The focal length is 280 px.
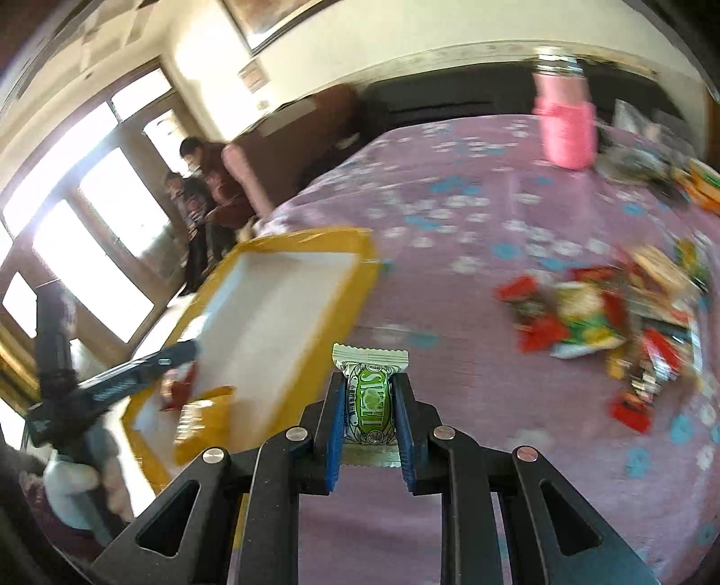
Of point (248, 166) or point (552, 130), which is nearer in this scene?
point (552, 130)

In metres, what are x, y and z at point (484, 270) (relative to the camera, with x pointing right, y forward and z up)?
(0.106, 0.234, 0.036)

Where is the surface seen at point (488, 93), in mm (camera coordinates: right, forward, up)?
(590, 949, 1057)

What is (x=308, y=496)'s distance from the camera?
0.161 m

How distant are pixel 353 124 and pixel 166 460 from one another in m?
1.869

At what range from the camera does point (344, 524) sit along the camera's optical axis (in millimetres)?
141

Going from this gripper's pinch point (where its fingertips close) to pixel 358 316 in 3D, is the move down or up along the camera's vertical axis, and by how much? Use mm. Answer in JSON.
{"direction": "up", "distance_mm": 31}

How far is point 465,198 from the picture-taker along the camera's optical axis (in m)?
0.304

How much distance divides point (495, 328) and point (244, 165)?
4.470 feet

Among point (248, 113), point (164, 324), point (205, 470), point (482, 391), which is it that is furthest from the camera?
point (164, 324)

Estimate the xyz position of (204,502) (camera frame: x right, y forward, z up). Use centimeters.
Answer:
(-3.8, 4.4, -4.5)

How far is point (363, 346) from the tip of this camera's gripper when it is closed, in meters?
0.103

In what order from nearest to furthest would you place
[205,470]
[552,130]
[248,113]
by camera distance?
[205,470], [552,130], [248,113]

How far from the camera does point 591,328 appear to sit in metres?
0.144

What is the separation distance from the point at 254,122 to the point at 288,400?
4.744 ft

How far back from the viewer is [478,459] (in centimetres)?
6.2

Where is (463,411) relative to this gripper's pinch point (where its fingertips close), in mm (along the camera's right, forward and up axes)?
(63, 39, -31)

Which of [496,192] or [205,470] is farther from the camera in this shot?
[496,192]

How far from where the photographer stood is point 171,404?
0.228 metres

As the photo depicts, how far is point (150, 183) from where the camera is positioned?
2022 millimetres

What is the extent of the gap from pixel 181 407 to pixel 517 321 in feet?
1.104

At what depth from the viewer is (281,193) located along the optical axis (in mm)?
1322

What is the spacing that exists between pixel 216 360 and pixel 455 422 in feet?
0.842

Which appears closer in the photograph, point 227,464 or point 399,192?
point 227,464

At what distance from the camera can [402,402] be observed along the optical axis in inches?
3.58

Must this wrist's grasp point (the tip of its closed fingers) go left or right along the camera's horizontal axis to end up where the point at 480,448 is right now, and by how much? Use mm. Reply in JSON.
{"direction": "right", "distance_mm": 30}

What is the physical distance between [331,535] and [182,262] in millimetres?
3242
